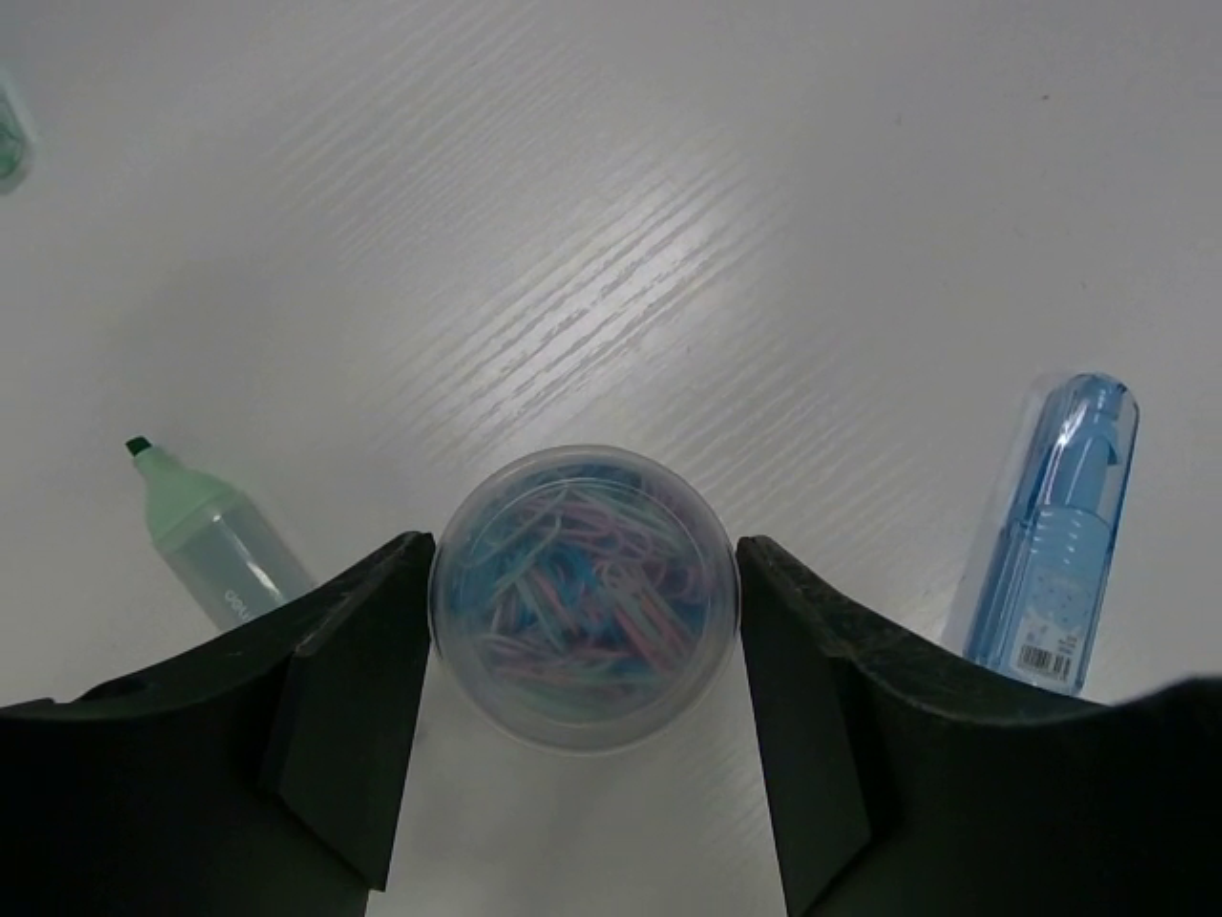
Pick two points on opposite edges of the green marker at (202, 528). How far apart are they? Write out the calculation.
Actual size: about 2.5 cm
Edges: (163, 559), (246, 495)
Apparent size = sqrt((246 - 163)^2 + (559 - 495)^2) = 105 px
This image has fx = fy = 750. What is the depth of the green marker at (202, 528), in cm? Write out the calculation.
Depth = focal length * actual size / apparent size = 750 * 2.5 / 105 = 17.9 cm
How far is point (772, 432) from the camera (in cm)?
19.0
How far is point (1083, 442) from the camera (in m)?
0.18
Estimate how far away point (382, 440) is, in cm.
18.9
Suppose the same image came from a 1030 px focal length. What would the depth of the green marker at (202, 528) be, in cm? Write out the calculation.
Depth = focal length * actual size / apparent size = 1030 * 2.5 / 105 = 24.5 cm
